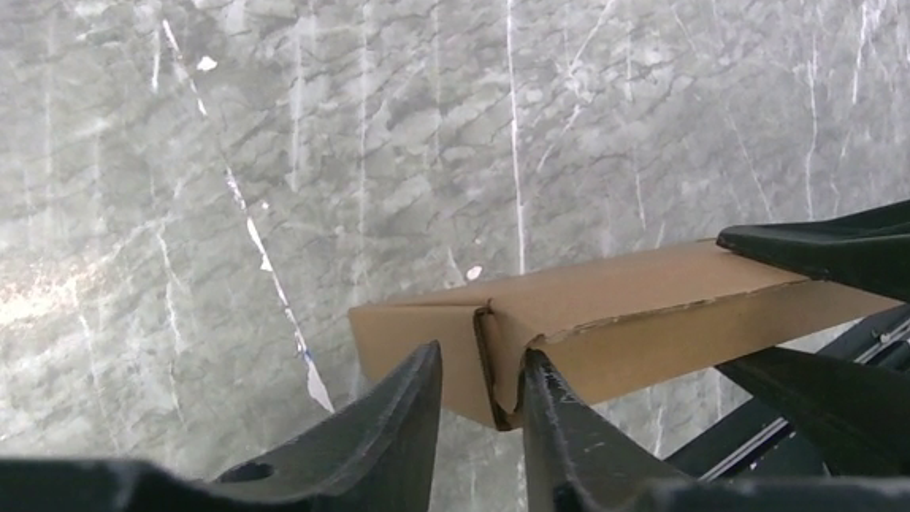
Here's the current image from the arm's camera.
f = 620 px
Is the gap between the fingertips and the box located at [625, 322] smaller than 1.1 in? No.
